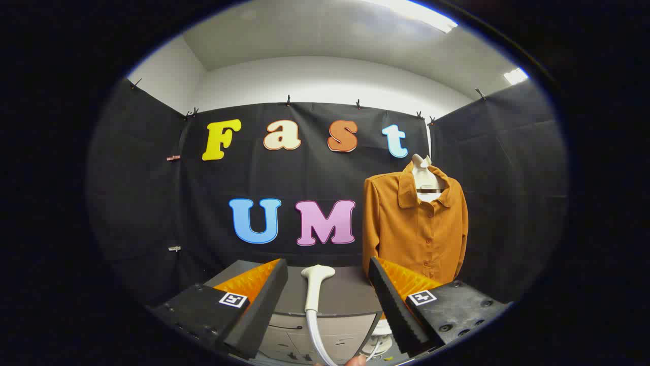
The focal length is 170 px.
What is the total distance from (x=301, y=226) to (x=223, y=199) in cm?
54.1

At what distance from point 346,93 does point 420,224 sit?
3.970 feet

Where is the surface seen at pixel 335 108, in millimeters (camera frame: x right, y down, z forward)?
(53, -682, 1078)

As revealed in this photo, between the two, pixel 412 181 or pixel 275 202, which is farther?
pixel 275 202

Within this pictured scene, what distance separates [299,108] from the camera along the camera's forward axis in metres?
1.031

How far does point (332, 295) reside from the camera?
404mm

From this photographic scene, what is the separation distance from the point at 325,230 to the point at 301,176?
40.5cm

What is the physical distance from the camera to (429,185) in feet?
1.675

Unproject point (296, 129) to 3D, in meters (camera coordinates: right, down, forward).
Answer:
(-0.213, -0.457, 1.020)

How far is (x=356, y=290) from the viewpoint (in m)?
0.426

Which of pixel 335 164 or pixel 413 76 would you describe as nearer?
pixel 335 164

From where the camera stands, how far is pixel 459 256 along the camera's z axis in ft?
1.467

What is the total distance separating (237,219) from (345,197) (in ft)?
2.303

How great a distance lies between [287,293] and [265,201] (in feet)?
2.214

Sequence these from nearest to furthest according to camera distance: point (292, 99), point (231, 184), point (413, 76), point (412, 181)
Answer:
1. point (412, 181)
2. point (231, 184)
3. point (292, 99)
4. point (413, 76)

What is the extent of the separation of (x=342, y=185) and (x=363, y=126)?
0.523 m

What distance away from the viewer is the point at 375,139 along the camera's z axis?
109.7 centimetres

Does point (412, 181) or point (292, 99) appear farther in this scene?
point (292, 99)

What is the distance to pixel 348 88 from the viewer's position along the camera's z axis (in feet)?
3.683

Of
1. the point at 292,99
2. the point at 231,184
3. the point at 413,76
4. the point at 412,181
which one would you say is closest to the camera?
the point at 412,181

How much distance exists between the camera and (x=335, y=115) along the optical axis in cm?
107.1

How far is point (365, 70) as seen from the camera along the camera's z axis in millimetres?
1159

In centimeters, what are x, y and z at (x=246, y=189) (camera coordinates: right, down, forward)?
(-50.5, 0.1, 94.0)
